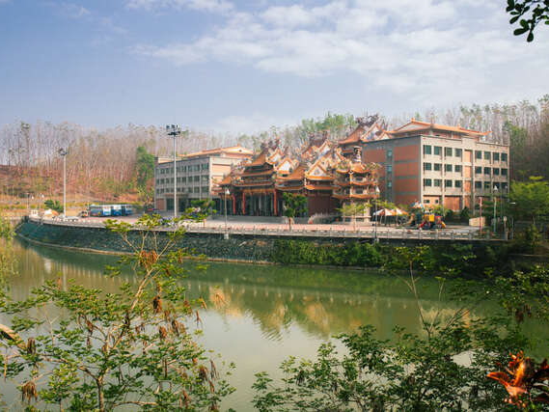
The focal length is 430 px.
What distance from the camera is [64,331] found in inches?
374

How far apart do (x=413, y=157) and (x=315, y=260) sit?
71.8 feet

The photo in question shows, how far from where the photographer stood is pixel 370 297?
86.3 ft

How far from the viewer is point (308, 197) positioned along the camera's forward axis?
52830 mm

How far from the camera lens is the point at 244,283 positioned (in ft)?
105

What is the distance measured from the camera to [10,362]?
1453cm

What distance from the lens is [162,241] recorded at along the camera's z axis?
44.9 m

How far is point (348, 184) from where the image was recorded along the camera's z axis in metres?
47.9

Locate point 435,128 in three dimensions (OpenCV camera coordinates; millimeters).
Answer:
(20085, -9619, 53613)

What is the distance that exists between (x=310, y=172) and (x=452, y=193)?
1736cm

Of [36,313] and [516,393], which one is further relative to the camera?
[36,313]

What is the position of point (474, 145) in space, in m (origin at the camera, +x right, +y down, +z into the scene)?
(25.14, -7.65, 54.04)

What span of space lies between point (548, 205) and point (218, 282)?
29.5 meters

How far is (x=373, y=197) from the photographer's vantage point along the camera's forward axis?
4715cm

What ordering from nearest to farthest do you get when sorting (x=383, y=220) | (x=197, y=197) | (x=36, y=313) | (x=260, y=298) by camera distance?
(x=36, y=313) → (x=260, y=298) → (x=383, y=220) → (x=197, y=197)

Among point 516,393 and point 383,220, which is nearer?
point 516,393

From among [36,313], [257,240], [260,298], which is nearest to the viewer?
[36,313]

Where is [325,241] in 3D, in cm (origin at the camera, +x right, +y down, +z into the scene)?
(429, 299, 3623)

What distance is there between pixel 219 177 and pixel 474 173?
3991cm

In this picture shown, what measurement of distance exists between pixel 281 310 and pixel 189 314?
15622 mm

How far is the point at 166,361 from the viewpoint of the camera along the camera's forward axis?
866cm

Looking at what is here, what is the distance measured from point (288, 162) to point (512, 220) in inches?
1152

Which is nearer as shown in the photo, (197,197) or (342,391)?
(342,391)
